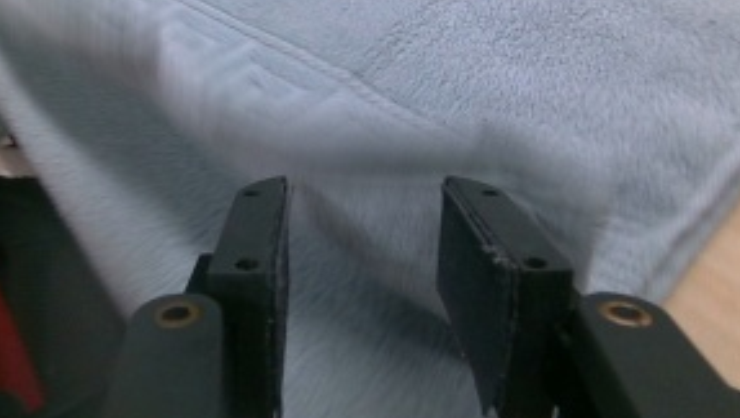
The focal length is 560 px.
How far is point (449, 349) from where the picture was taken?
0.456ft

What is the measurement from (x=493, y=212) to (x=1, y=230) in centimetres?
21.9

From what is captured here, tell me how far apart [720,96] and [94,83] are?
8.54 inches

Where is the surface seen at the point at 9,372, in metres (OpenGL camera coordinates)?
(-0.125, -0.057, -0.184)

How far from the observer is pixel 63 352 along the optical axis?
194 millimetres

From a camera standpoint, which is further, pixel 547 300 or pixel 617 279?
pixel 617 279

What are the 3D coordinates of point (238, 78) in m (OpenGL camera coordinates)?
(-0.047, 0.047, -0.196)

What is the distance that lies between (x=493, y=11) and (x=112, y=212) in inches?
6.04

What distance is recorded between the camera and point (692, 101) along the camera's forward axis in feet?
0.59

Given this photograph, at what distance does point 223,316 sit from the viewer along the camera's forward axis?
71 mm

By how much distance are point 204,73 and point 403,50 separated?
0.07m

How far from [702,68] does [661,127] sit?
0.03 metres

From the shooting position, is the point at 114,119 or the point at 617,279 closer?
the point at 617,279

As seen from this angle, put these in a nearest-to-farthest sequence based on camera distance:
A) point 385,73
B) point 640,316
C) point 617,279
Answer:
1. point 640,316
2. point 617,279
3. point 385,73

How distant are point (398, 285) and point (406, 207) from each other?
0.073 ft

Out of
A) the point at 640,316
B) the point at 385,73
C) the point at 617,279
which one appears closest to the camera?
the point at 640,316

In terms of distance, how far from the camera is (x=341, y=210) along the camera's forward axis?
166 mm

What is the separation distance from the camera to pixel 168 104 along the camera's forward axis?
195mm

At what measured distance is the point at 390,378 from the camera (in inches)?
5.36

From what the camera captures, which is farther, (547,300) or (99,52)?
(99,52)

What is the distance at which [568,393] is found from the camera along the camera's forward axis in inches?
3.03

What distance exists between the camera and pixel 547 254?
83 mm

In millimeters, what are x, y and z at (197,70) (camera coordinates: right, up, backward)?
(-62, 50, -196)
